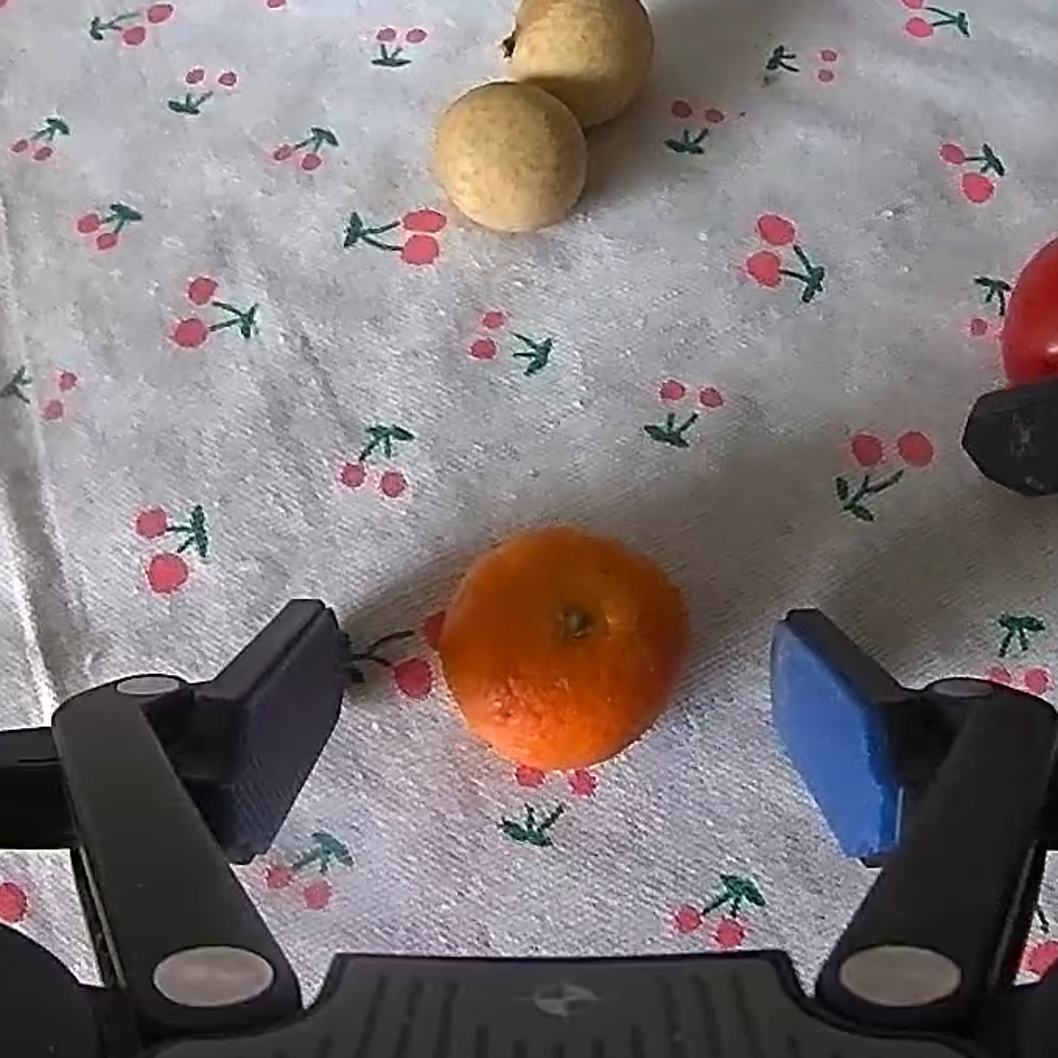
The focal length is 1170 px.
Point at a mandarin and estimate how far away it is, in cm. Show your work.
Pixel: (564, 649)
Opposite edges: (505, 758), (614, 540)
Apparent size = sqrt((614 - 505)^2 + (758 - 540)^2) = 244 px
Physical size ≈ 3.1 cm
Distance from the camera = focal length * physical size / apparent size = 1170 * 3.1 / 244 = 14.9 cm
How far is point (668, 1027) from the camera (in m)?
0.06
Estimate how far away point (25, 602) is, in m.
0.17
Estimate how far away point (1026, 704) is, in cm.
9.9
